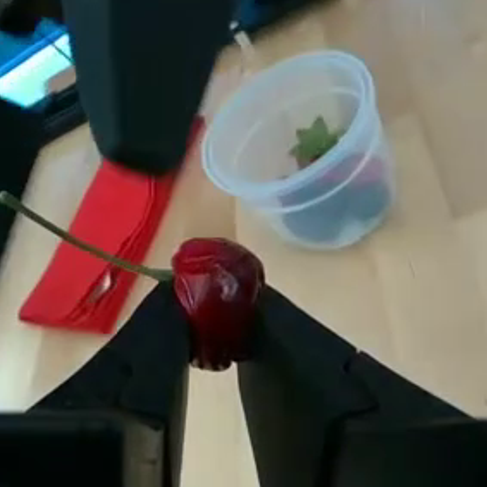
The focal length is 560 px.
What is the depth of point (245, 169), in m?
0.36
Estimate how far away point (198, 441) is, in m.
0.33
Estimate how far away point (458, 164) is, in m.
0.33
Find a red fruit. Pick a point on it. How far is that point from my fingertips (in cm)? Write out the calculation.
Where the fingertips would meet: at (215, 306), depth ≈ 11.0 cm
Red fruit: at (217, 269), depth ≈ 9.4 cm
Ahead = object depth − fingertip depth = 9.4 − 11.0 = -1.6 cm
Right of the fingertips ≈ -0.1 cm
Down from the fingertips ≈ -0.9 cm
Distance = √(ahead² + right² + down²) = √((-1.6)² + (-0.1)² + (-0.9)²) = 1.8 cm
